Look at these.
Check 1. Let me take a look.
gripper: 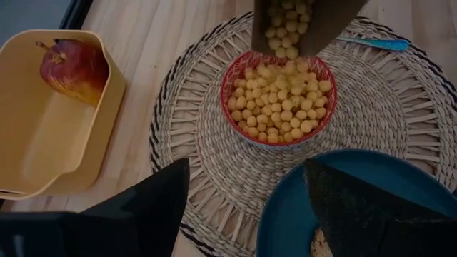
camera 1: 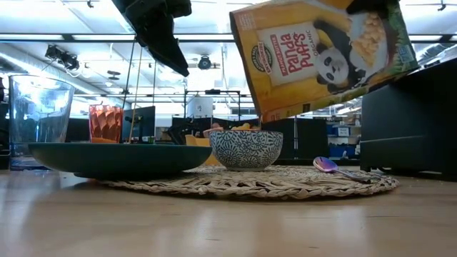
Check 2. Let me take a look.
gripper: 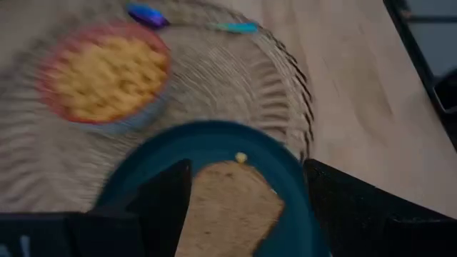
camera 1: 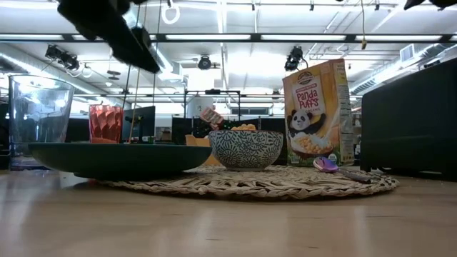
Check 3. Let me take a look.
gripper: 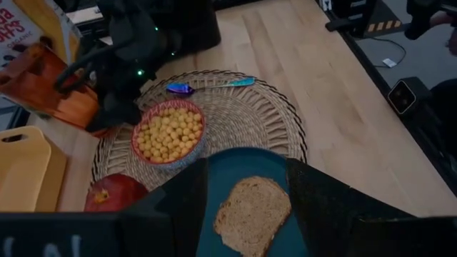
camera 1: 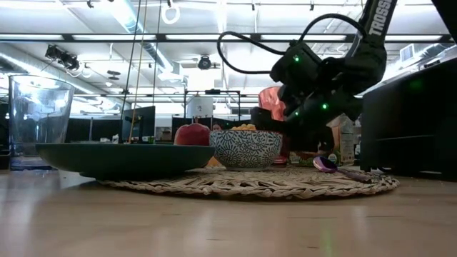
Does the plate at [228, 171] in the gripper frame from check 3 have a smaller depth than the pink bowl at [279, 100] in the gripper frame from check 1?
no
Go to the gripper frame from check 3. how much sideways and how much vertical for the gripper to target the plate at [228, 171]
left 0.013 m, down 0.126 m
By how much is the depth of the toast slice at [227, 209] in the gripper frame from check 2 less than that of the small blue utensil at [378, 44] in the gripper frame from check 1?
0.095 m
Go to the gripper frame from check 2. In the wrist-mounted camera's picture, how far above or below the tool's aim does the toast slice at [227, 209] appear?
down 0.083 m
